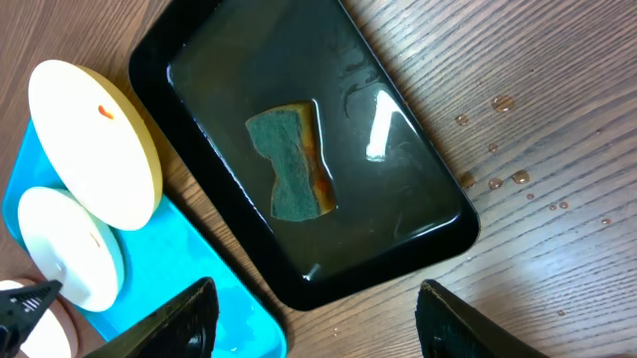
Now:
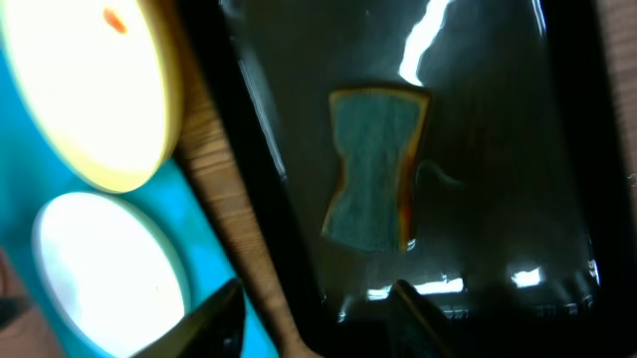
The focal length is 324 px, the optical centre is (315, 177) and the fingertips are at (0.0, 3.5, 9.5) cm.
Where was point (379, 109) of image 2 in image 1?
[272, 121]
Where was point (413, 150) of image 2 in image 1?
[309, 142]
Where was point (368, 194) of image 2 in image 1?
[285, 179]
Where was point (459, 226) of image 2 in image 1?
[362, 186]
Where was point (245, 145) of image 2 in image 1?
[203, 172]
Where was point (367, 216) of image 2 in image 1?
[290, 195]
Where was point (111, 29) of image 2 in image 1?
[104, 117]
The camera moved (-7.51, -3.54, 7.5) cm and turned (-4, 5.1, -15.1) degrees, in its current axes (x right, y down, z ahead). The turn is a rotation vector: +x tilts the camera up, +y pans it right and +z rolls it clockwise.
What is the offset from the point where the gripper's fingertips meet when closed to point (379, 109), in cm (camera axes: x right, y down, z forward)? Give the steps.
In image 1: (272, 121)
Lens distortion: small
Corrected for the turn = (272, 121) rotated by (4, -5.1, 15.1) degrees = (261, 83)
Parallax in x = 261 - 379 = -118 px
Pixels from centre = 261 - 315 = -54 px
Depth = (focal length * move right - pixels from centre * move ahead) / parallax = (324 * (-7.51) - (-54) * 7.5) / (-118) = (-2433.24 - (-405)) / (-118) = -2028.24 / (-118) = 17.2 cm
Right of the camera = (x - centre x) * depth / focal length = (379 - 315) * 17.2 / 324 = 3.4 cm
Down from the camera = (y - centre y) * depth / focal length = (109 - 177) * 17.2 / 324 = -3.6 cm
From the fingertips = (right, down, depth) - fingertips = (3.4, -3.6, 17.2) - (0.0, 3.5, 9.5) = (3.4, -7.1, 7.7) cm
Would the fingertips close on that exact spot? no
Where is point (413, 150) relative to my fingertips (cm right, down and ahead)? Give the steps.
In image 1: (309, 142)
Lens distortion: small
Corrected for the turn = (309, 142) rotated by (4, -5.1, 15.1) degrees = (293, 115)
Parallax in x = 293 - 413 = -120 px
Pixels from centre = 293 - 315 = -22 px
Depth = (focal length * move right - pixels from centre * move ahead) / parallax = (324 * (-7.51) - (-22) * 7.5) / (-120) = (-2433.24 - (-165)) / (-120) = -2268.24 / (-120) = 18.9 cm
Right of the camera = (x - centre x) * depth / focal length = (413 - 315) * 18.9 / 324 = 5.7 cm
Down from the camera = (y - centre y) * depth / focal length = (150 - 177) * 18.9 / 324 = -1.6 cm
From the fingertips = (right, down, depth) - fingertips = (5.7, -1.6, 18.9) - (0.0, 3.5, 9.5) = (5.7, -5.1, 9.4) cm
Would the fingertips close on that exact spot? no
